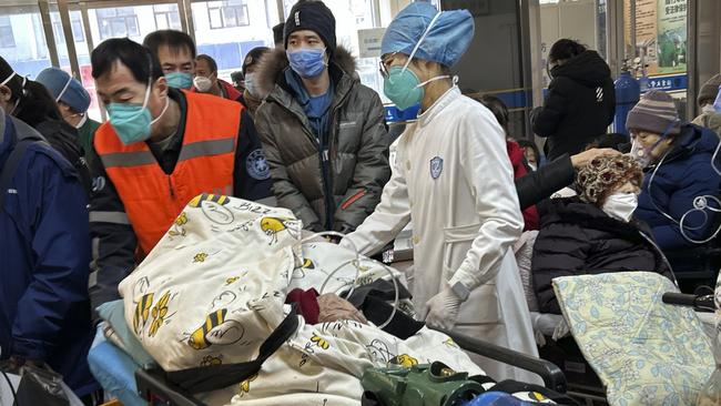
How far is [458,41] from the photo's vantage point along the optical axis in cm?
215

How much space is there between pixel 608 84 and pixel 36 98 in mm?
3919

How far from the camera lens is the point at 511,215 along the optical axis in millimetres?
1885

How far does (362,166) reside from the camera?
2600mm

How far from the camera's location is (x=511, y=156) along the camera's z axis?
291 centimetres

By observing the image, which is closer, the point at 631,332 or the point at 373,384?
the point at 373,384

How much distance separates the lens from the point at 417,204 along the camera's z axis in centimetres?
217

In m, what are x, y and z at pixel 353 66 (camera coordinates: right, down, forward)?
(-0.03, -0.60, 2.77)

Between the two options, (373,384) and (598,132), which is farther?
(598,132)

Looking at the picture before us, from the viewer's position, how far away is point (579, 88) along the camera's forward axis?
4758 millimetres

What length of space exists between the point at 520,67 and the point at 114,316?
237 inches

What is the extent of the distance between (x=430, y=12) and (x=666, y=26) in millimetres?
6389

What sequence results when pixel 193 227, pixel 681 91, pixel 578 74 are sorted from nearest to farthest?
pixel 193 227 → pixel 578 74 → pixel 681 91

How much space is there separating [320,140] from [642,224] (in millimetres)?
1465

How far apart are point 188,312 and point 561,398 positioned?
820mm

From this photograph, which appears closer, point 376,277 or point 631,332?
point 376,277

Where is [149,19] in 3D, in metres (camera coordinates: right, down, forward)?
(-2.18, -1.90, 6.55)

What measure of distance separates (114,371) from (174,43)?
1685 millimetres

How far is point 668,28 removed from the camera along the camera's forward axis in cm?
743

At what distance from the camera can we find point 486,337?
2.10m

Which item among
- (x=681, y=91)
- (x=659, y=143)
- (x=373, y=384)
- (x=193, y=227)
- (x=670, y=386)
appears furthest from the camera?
(x=681, y=91)

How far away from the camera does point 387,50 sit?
2189 mm

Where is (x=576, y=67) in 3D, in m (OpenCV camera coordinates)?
(1.60, -1.01, 4.71)
